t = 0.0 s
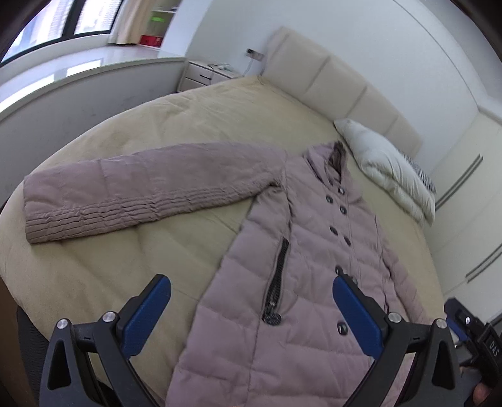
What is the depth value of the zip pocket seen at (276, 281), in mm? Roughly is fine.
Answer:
About 237 millimetres.
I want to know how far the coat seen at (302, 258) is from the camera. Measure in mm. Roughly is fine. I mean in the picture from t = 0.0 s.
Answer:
About 291 millimetres.
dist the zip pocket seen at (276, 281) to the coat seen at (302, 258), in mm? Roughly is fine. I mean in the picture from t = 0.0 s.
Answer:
About 73 millimetres.
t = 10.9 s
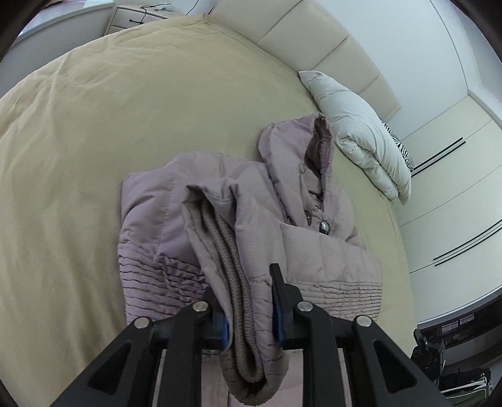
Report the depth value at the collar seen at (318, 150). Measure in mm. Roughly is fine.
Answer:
About 461 millimetres.
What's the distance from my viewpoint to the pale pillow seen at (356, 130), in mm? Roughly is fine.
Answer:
About 769 millimetres.
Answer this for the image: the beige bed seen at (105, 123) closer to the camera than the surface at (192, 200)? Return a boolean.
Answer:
False
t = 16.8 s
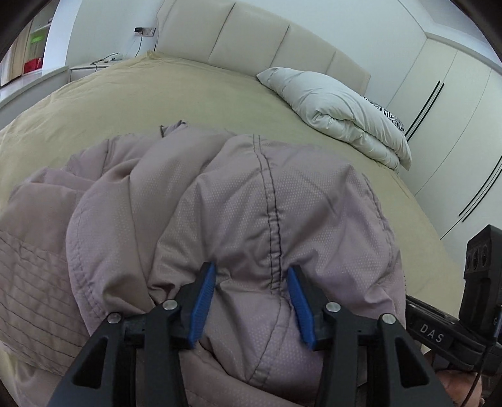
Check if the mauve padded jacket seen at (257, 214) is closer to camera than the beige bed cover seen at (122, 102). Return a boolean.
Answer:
True
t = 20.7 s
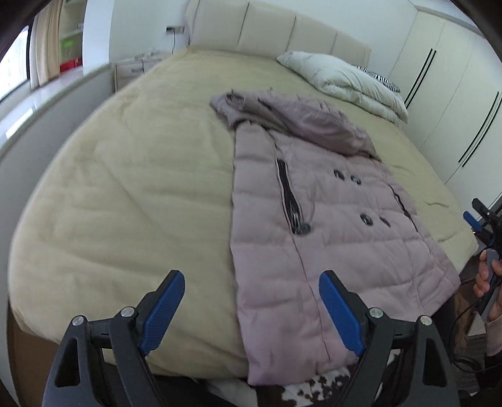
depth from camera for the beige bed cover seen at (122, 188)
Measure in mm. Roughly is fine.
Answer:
About 237 millimetres.
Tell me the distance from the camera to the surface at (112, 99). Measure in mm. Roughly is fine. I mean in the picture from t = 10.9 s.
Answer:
About 211 millimetres.
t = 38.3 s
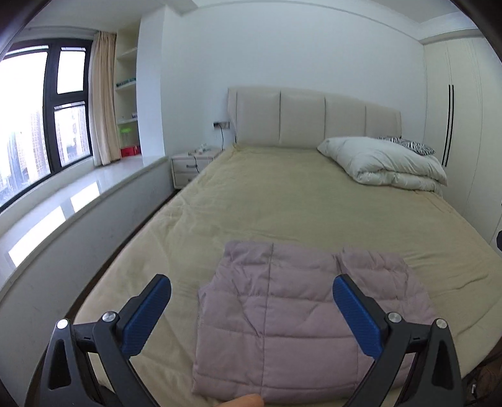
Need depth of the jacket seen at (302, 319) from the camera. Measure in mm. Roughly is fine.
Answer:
About 257 millimetres.
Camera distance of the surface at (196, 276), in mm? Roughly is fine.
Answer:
About 421 millimetres.
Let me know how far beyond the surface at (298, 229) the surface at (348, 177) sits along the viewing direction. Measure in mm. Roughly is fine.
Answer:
About 560 millimetres.
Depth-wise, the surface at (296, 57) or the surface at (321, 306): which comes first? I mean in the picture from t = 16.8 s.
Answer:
The surface at (321, 306).
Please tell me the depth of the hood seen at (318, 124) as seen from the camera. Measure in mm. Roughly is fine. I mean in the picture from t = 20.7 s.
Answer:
About 385 millimetres.
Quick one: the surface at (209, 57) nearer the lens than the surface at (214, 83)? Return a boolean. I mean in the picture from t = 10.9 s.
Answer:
False
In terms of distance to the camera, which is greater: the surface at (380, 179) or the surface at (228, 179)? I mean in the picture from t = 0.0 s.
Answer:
The surface at (380, 179).
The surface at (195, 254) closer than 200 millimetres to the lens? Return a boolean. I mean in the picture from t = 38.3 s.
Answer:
False
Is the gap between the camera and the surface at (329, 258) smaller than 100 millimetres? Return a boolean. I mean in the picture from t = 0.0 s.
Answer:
False
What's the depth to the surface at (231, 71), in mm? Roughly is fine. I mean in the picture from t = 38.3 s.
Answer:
About 1787 millimetres.
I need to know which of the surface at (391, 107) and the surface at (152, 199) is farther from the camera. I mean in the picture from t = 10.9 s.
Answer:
The surface at (391, 107).
